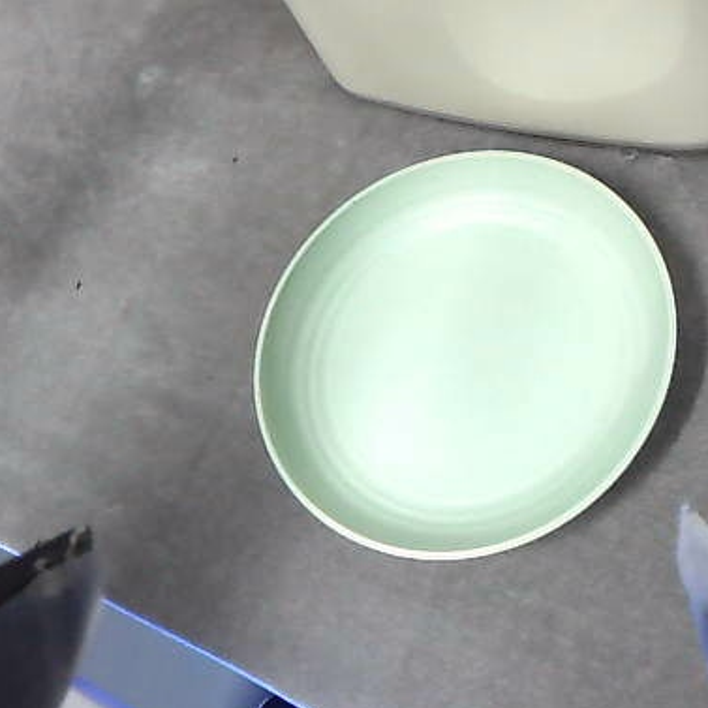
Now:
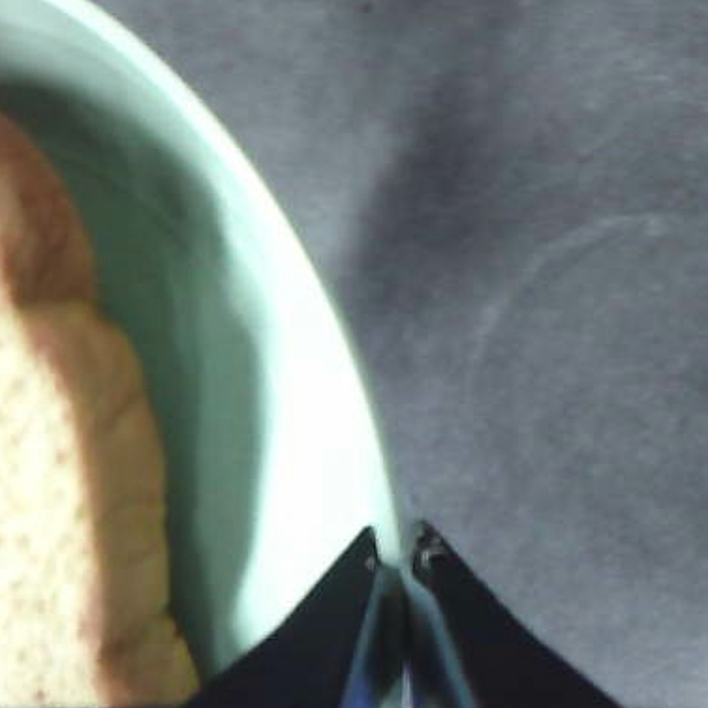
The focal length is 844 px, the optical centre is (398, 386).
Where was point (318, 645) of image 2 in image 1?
on the gripper
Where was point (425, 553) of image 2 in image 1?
on the gripper
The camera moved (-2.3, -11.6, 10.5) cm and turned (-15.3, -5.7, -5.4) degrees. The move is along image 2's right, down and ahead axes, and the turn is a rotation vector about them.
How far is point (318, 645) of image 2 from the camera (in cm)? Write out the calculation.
In image 1: it moves with the camera, so can't triangulate
Depth by eye ~ 9.2 cm
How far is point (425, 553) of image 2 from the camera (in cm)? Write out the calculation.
In image 1: it moves with the camera, so can't triangulate
Depth by eye ~ 11.8 cm
